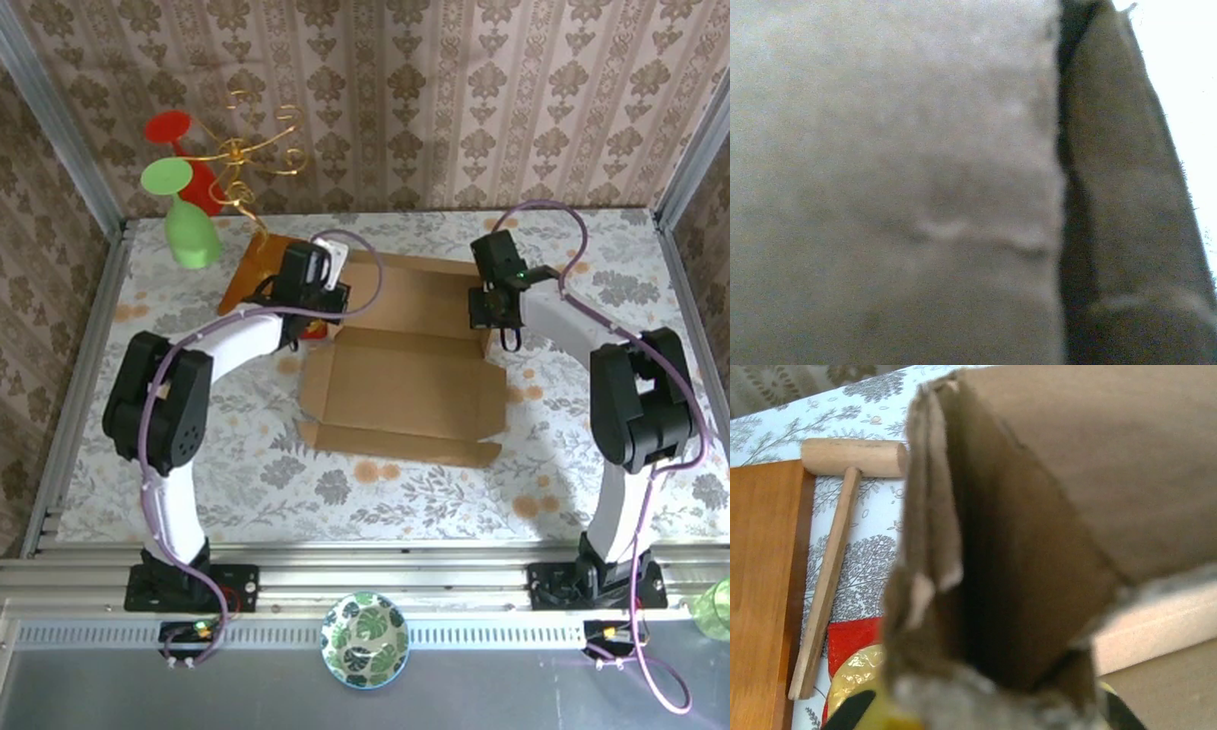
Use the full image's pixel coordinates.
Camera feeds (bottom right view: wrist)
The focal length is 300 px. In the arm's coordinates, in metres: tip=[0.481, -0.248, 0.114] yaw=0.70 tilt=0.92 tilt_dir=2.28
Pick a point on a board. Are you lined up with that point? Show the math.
Board: at (760, 608)
Going straight down, the gripper lands at: (984, 674)
Gap right in the image ≈ -0.134 m
Gap up in the image ≈ 0.037 m
Image right, in the arm's axes = (cos(yaw), sin(yaw)) = (cos(0.70), sin(0.70)) = (0.765, 0.644)
Image up, in the arm's axes = (-sin(yaw), cos(yaw)) = (-0.644, 0.765)
Move = gap right · image right + gap up · image up = -0.134 · (0.765, 0.644) + 0.037 · (-0.644, 0.765) = (-0.126, -0.058) m
Target = tip + move = (0.481, -0.248) + (-0.126, -0.058) = (0.355, -0.306) m
Length of the move = √((-0.126)² + (-0.058)²) = 0.139 m
Lined up (within 0.02 m)? 0.139 ≥ 0.02, so no
